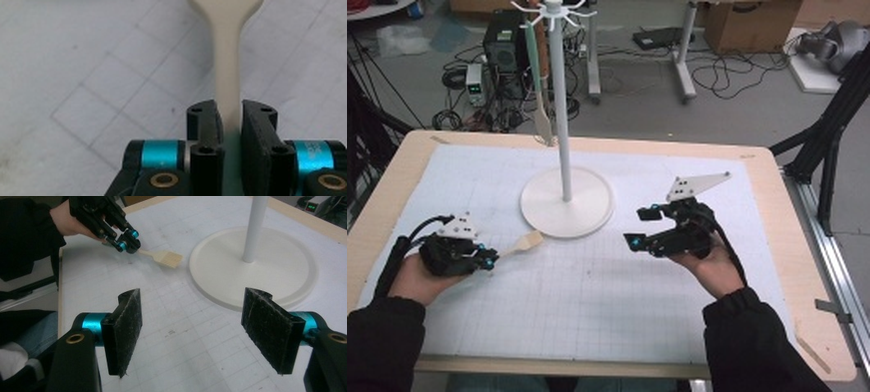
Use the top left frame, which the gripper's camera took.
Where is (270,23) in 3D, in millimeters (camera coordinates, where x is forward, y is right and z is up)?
(158, 47, 36)

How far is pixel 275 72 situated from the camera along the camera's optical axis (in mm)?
146

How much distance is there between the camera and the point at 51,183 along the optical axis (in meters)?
0.13

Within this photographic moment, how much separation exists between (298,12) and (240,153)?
0.10 meters

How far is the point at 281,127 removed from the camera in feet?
0.44

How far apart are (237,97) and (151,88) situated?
5.8 centimetres

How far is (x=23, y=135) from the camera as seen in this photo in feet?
0.47

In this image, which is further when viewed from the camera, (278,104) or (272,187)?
(278,104)

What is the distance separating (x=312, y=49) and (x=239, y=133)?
3.11 inches

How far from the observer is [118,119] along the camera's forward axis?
0.470 feet

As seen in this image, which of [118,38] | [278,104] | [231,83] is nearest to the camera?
[231,83]

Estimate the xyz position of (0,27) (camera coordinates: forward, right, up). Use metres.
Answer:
(0.171, -0.085, 0.035)

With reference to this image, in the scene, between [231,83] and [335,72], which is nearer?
[231,83]

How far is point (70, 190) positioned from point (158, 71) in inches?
2.48

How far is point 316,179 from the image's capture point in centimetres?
6.5

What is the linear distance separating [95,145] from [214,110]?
0.220ft

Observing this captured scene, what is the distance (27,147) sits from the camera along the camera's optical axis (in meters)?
0.14

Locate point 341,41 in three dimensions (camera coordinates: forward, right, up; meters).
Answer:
(0.150, 0.080, 0.027)

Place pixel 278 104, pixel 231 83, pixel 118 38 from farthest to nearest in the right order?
pixel 118 38
pixel 278 104
pixel 231 83

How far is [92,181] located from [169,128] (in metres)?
0.04

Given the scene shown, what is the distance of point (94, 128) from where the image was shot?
0.468 feet

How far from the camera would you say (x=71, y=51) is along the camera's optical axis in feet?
0.53
